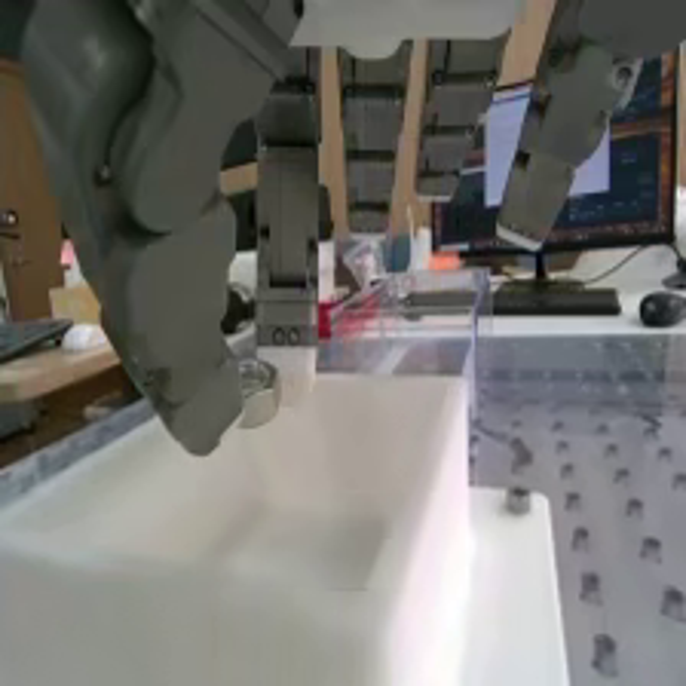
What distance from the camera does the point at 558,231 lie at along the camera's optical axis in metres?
0.989

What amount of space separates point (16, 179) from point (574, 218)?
4.056m

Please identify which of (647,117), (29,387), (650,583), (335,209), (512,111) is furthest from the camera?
(335,209)

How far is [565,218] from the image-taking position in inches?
38.70

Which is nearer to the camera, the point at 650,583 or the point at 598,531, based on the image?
the point at 650,583

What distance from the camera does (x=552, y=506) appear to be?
0.190 m

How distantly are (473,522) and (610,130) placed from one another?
1021 mm

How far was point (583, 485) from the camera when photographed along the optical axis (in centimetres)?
20.2

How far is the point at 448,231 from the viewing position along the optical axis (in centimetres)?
111.2

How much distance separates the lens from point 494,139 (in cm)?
105.1

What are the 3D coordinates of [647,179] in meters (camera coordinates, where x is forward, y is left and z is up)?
(0.901, -0.650, 0.266)

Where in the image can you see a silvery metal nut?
[261, 393]

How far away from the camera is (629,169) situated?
0.916 m

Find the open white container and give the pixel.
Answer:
(353, 528)

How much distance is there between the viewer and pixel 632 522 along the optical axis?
0.573 ft

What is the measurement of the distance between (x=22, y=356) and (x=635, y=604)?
3.286 ft

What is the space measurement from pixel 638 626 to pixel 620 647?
1.1cm

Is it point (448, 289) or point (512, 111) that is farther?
point (512, 111)

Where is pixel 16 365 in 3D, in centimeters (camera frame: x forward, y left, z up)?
(75.9, 60.3, -3.3)
